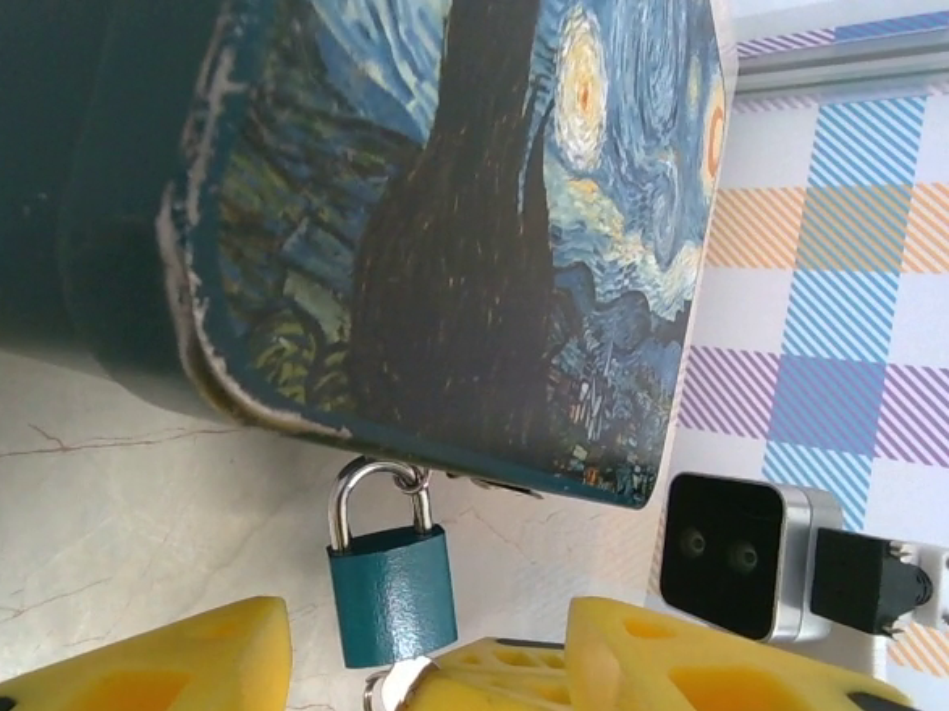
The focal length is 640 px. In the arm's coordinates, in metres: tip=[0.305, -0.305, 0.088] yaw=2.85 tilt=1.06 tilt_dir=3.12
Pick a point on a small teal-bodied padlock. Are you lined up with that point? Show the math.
Small teal-bodied padlock: at (390, 574)
Spot straight below the gripper: (130, 531)
Error right in the picture ~ 0.022 m
Error up in the picture ~ -0.008 m
Picture right, in the arm's axes = (cos(yaw), sin(yaw)) = (cos(2.85), sin(2.85)) = (-0.958, 0.287)
Picture up, in the arm's axes = (-sin(yaw), cos(yaw)) = (-0.287, -0.958)
Move = error right * picture right + error up * picture up = 0.022 * (-0.958, 0.287) + (-0.008) * (-0.287, -0.958) = (-0.019, 0.014) m
Target = tip + move = (0.305, -0.305) + (-0.019, 0.014) = (0.286, -0.291) m
Length of the move = sqrt((-0.019)**2 + 0.014**2) = 0.024 m
Lined up (within 0.02 m)? 0.024 >= 0.02, so no
